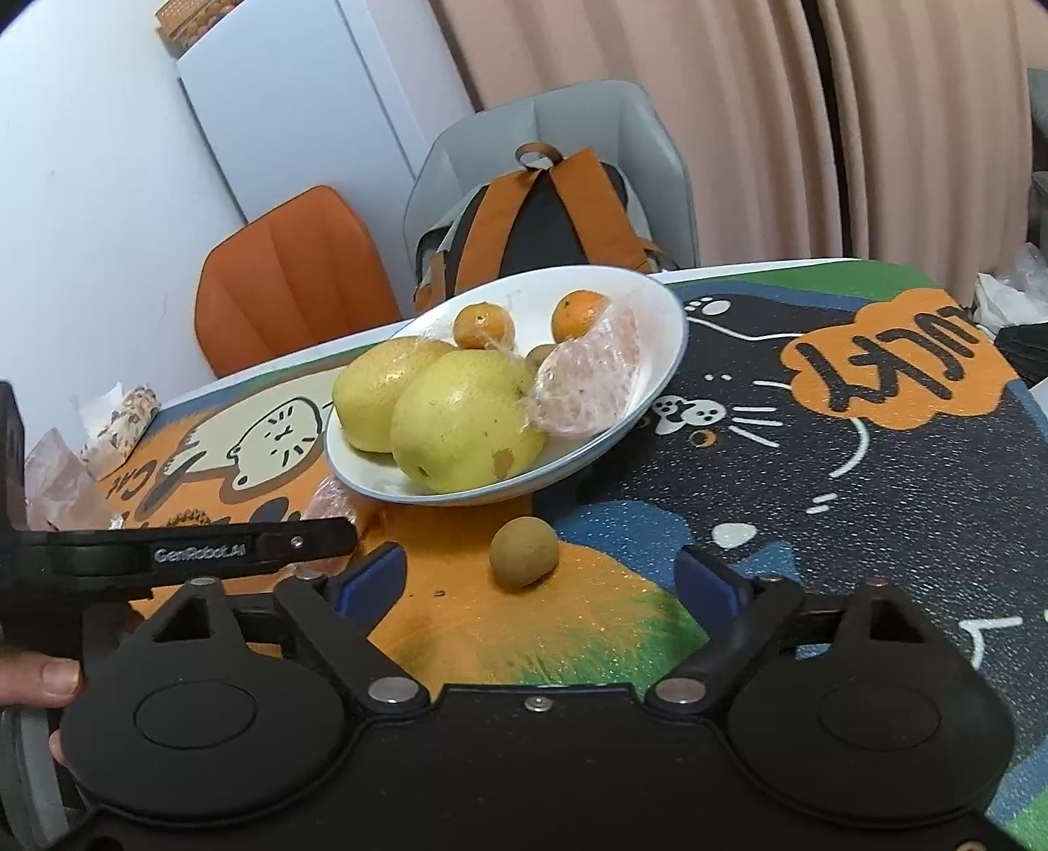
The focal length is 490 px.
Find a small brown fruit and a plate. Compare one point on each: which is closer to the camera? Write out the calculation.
Small brown fruit: at (524, 554), depth ≈ 18.1 cm
Plate: at (669, 341), depth ≈ 22.8 cm
Depths: 18.1 < 22.8
Answer: small brown fruit
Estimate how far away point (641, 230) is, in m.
0.584
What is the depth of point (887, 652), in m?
0.055
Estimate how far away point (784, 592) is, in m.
0.083
